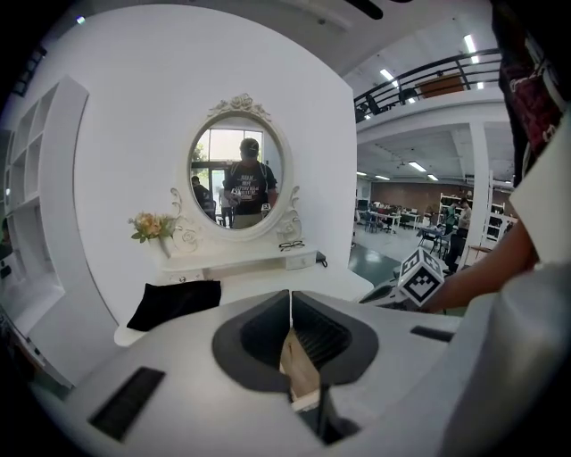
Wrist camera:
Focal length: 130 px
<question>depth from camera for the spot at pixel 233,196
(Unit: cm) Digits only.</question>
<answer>61.4</answer>
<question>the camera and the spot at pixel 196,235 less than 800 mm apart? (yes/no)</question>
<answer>yes</answer>
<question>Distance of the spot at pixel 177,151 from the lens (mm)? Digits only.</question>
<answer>438</answer>
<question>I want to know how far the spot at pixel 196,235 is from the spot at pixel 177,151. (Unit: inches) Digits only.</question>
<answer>15.2</answer>
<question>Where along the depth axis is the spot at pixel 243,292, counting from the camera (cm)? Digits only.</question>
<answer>48.2</answer>
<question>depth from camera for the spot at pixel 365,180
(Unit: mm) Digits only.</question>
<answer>5180</answer>
